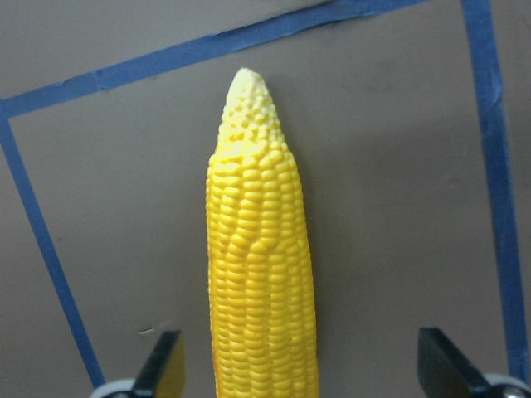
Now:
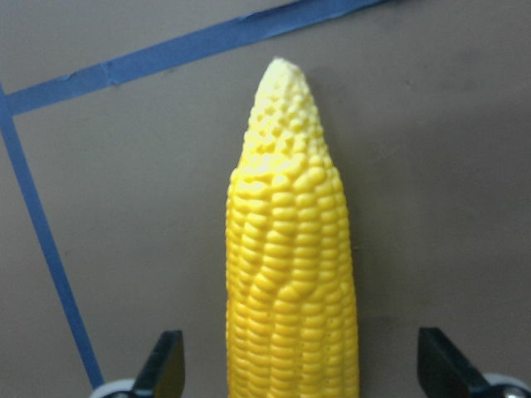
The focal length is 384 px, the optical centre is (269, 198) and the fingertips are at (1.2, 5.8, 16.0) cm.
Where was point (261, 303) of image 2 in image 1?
[237, 257]
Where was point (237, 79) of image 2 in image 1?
[210, 84]
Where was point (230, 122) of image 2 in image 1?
[204, 120]
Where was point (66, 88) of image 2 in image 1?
[60, 93]
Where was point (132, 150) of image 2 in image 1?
[120, 145]
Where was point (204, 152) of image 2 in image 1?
[183, 145]
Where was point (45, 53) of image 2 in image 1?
[40, 63]
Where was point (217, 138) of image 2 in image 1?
[194, 133]
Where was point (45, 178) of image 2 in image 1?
[39, 173]
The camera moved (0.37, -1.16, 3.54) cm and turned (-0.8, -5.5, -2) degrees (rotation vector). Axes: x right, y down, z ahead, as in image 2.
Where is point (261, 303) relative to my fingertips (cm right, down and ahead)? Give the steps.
Match in image 1: (237, 257)
Lens distortion: small
Without the rotation = (237, 257) rotated by (0.8, 5.5, 2) degrees = (272, 251)
Shift in y = 251 - 303 = -52 px
Pixels from centre = 251 - 198 = 53 px
Depth = (focal length * move down - pixels from centre * move ahead) / shift = (384 * (-1.16) - 53 * 3.54) / (-52) = (-445.44 - 187.62) / (-52) = -633.06 / (-52) = 12.2 cm
Right of the camera = (x - centre x) * depth / focal length = (261 - 269) * 12.2 / 384 = -0.3 cm
Down from the camera = (y - centre y) * depth / focal length = (303 - 198) * 12.2 / 384 = 3.3 cm
Offset = (right, down, depth) - fingertips = (-0.3, 3.3, 12.2) - (1.2, 5.8, 16.0) = (-1.5, -2.5, -3.8) cm
If I closed now, would that point be between the fingertips? no
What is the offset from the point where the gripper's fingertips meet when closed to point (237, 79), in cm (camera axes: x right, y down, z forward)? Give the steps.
Match in image 1: (210, 84)
Lens distortion: small
Without the rotation = (210, 84) rotated by (0.8, 5.5, 2) degrees = (251, 78)
Shift in x = 251 - 237 = 14 px
Pixels from centre = 251 - 269 = -18 px
Depth = (focal length * move right - pixels from centre * move ahead) / shift = (384 * 0.37 - (-18) * 3.54) / 14 = (142.08 - (-63.72)) / 14 = 205.8 / 14 = 14.7 cm
Right of the camera = (x - centre x) * depth / focal length = (237 - 269) * 14.7 / 384 = -1.2 cm
Down from the camera = (y - centre y) * depth / focal length = (79 - 198) * 14.7 / 384 = -4.6 cm
Offset = (right, down, depth) - fingertips = (-1.2, -4.6, 14.7) - (1.2, 5.8, 16.0) = (-2.4, -10.4, -1.3) cm
If I closed now, would that point be between the fingertips? no
